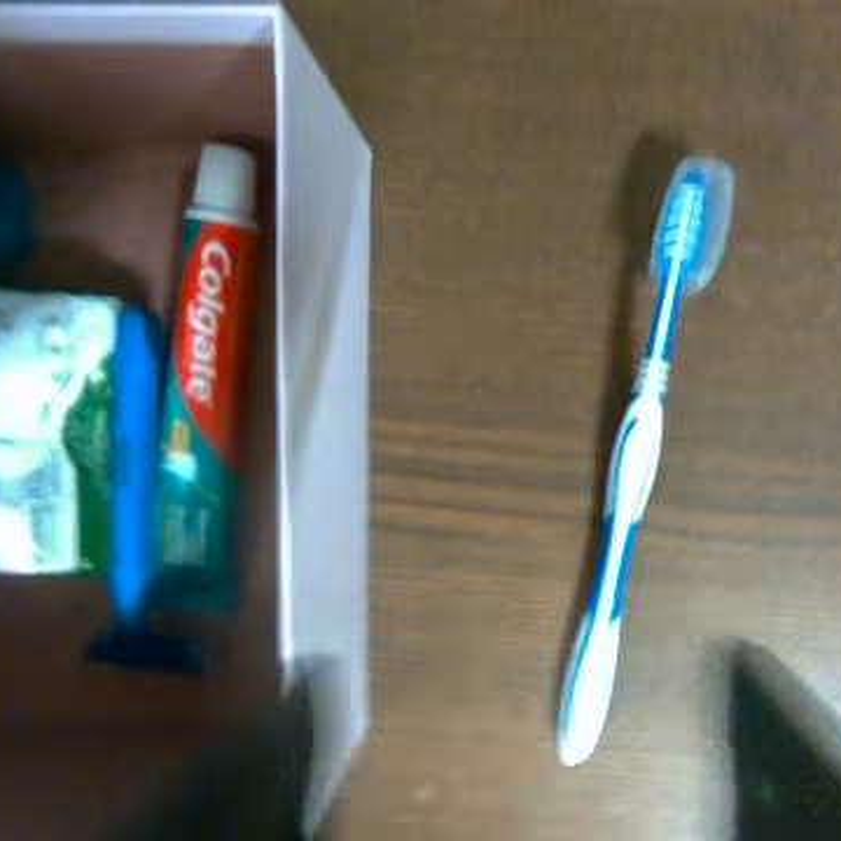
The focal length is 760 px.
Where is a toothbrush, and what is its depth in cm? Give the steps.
Pixel: (636, 456)
Edges: (559, 760), (710, 158)
Size in pixels = √((710 - 559)² + (760 - 158)²) = 621 px
Physical size ≈ 19.9 cm
Distance from the camera = focal length · physical size / size in pixels = 760 · 19.9 / 621 = 24.4 cm
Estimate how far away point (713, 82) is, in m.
0.241
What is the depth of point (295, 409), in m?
0.164
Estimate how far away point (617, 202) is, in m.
0.243
